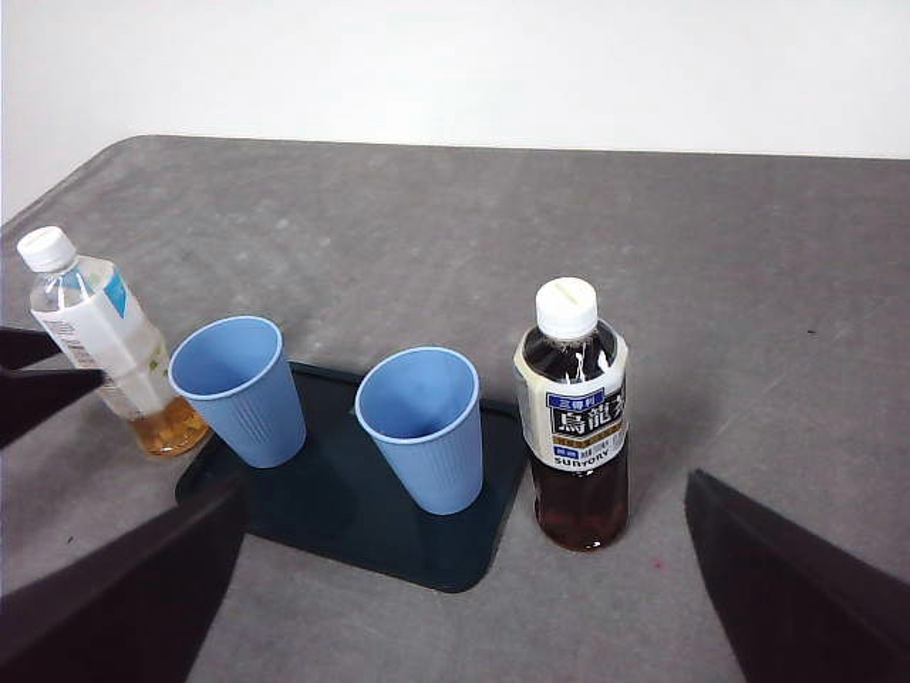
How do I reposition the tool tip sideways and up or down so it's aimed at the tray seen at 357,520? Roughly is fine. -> Left 0.08 m and down 0.23 m.
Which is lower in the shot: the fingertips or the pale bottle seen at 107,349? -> The fingertips.
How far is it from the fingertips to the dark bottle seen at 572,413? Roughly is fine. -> Approximately 0.22 m.
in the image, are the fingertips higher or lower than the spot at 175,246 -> Lower.
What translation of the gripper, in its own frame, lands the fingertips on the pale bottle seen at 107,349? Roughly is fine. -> Left 0.26 m, down 0.10 m and forward 0.33 m.
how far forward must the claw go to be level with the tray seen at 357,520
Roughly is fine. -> Approximately 0.30 m.
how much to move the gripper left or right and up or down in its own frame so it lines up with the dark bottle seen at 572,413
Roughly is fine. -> Right 0.06 m and down 0.09 m.
